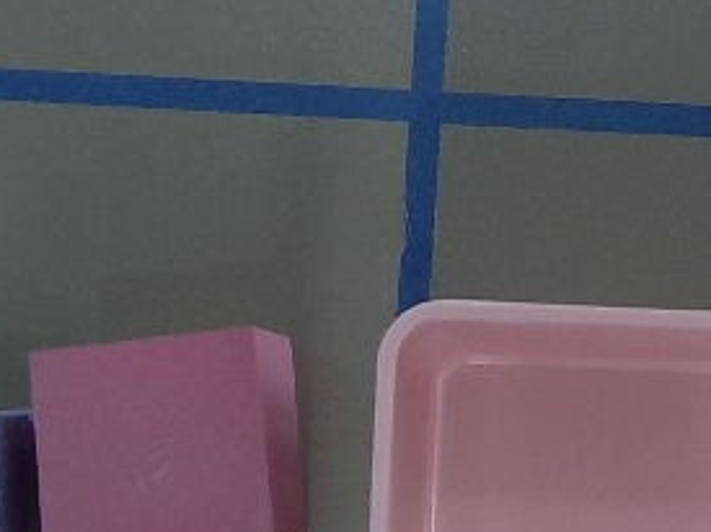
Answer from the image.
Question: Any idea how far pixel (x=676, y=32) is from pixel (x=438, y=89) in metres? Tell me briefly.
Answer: The Euclidean distance from pixel (x=676, y=32) to pixel (x=438, y=89) measures 0.077 metres.

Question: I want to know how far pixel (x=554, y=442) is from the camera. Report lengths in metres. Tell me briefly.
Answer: From the viewpoint of this photo, pixel (x=554, y=442) is 0.362 metres away.

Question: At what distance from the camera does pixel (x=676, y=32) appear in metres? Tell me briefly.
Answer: The distance from the camera to pixel (x=676, y=32) is 0.372 metres.

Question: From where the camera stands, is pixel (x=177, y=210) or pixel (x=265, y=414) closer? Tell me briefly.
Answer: Of the two, pixel (x=177, y=210) and pixel (x=265, y=414), the one nearest the camera is pixel (x=265, y=414).

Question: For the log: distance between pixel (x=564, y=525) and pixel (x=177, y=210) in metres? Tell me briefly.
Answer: A string stretched from pixel (x=564, y=525) to pixel (x=177, y=210) would measure 0.155 metres.

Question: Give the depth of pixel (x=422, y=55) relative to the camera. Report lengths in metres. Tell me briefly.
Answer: Relative to the camera, pixel (x=422, y=55) sits at a depth of 0.379 metres.

